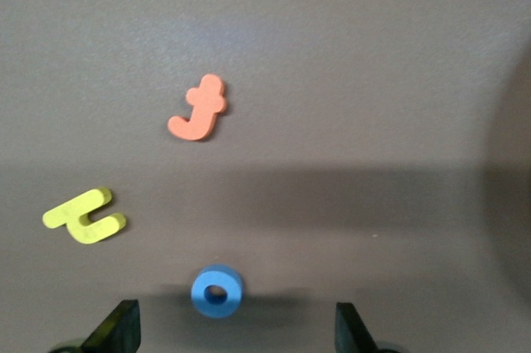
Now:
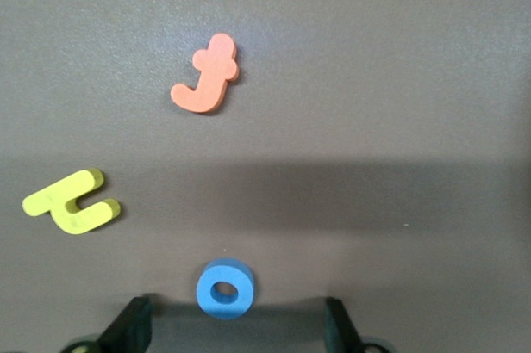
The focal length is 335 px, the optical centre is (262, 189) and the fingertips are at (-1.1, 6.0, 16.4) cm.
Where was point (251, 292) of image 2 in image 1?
[239, 294]
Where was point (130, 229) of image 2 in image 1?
[134, 239]
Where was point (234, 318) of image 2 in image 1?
[225, 316]
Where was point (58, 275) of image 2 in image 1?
[72, 278]
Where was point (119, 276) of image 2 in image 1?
[124, 280]
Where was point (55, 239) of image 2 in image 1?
[70, 248]
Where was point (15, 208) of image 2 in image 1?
[35, 221]
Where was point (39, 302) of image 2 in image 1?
[55, 302]
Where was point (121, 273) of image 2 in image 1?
[126, 277]
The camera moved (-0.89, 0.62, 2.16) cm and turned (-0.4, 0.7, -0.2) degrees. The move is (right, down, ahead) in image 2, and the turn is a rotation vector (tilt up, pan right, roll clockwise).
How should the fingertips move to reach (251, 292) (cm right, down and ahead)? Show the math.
Match in image 1: (239, 294)
Lens distortion: small
With the camera's turn undone = (239, 294) rotated by (0.4, -0.7, 0.2) degrees = (235, 291)
Parallax in x = 235 - 251 = -16 px
Pixels from centre = 235 - 262 = -27 px
Depth = (focal length * move right - pixels from centre * move ahead) / parallax = (335 * (-0.89) - (-27) * 2.16) / (-16) = (-298.15 - (-58.32)) / (-16) = -239.83 / (-16) = 15.0 cm
Right of the camera = (x - centre x) * depth / focal length = (251 - 262) * 15.0 / 335 = -0.5 cm
Down from the camera = (y - centre y) * depth / focal length = (292 - 189) * 15.0 / 335 = 4.6 cm
Offset = (right, down, depth) - fingertips = (-0.5, 4.6, 15.0) - (-1.1, 6.0, 16.4) = (0.6, -1.4, -1.4) cm
Would the fingertips close on that exact spot? maybe
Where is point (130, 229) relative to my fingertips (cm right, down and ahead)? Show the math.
Match in image 1: (134, 239)
Lens distortion: small
With the camera's turn undone = (134, 239) rotated by (0.4, -0.7, 0.2) degrees = (129, 236)
Parallax in y = 236 - 229 = 7 px, too small to triangulate
Depth by eye ~ 14.5 cm
Right of the camera = (x - centre x) * depth / focal length = (130 - 262) * 14.5 / 335 = -5.7 cm
Down from the camera = (y - centre y) * depth / focal length = (229 - 189) * 14.5 / 335 = 1.7 cm
Offset = (right, down, depth) - fingertips = (-5.7, 1.7, 14.5) - (-1.1, 6.0, 16.4) = (-4.6, -4.3, -1.9) cm
Would the fingertips close on that exact spot? no
